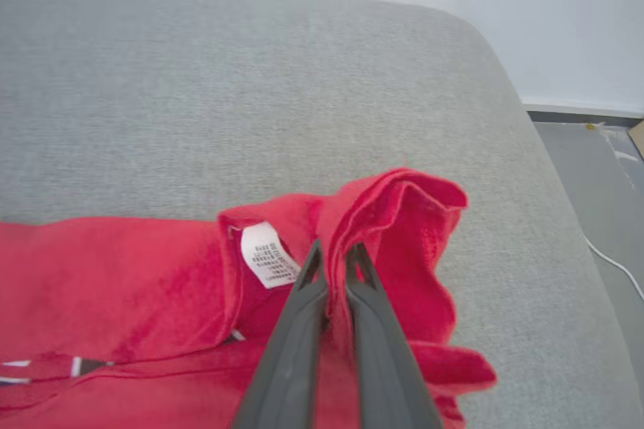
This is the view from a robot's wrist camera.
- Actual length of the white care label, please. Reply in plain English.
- Around 3.1 cm long.
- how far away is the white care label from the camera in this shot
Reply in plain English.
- About 12.5 cm from the camera.
